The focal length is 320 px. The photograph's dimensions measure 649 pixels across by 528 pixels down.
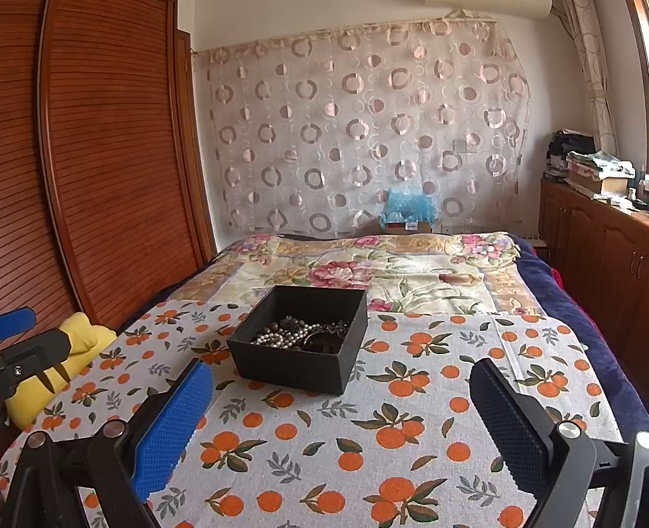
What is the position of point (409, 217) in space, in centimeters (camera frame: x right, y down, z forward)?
(55.8, -31.1, 202.5)

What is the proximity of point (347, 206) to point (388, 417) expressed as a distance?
6.569 feet

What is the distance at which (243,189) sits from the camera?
2.291m

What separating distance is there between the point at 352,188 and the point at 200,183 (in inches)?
44.81

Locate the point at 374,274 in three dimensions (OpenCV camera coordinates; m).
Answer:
(0.192, 0.040, 1.219)

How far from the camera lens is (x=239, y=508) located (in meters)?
0.195

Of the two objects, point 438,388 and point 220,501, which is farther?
point 438,388

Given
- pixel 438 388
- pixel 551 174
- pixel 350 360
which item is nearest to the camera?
pixel 438 388

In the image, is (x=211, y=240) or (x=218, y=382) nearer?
(x=218, y=382)

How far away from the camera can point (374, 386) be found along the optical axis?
314mm

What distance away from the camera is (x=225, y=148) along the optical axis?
2188 millimetres

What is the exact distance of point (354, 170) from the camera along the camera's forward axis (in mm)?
2089

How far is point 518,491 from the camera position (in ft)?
0.550

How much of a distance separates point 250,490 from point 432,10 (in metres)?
2.446

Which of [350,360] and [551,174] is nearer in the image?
[350,360]

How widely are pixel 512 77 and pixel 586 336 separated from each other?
70.38 inches

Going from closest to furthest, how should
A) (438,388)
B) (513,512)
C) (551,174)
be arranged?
(513,512)
(438,388)
(551,174)

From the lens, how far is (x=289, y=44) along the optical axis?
5.960 feet

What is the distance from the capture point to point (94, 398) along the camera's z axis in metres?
0.315

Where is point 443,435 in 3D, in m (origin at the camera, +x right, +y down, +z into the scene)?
(0.105, 0.154, 0.241)

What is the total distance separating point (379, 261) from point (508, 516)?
119.1 cm

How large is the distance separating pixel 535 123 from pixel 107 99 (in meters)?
2.364

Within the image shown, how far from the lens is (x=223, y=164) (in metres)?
2.239
